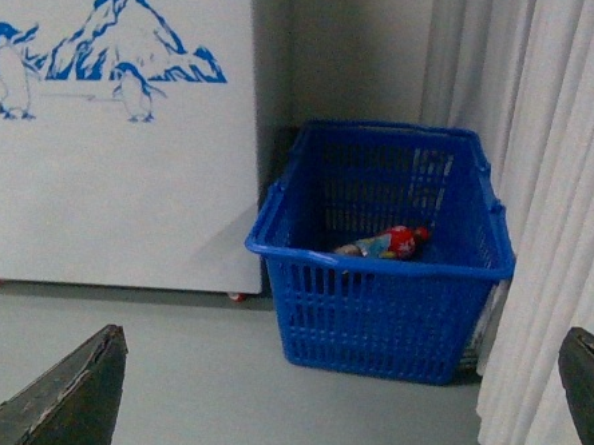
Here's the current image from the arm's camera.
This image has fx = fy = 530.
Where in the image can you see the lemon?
not in this picture

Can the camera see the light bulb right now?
no

Locate the dark blue crate with one point.
[380, 301]

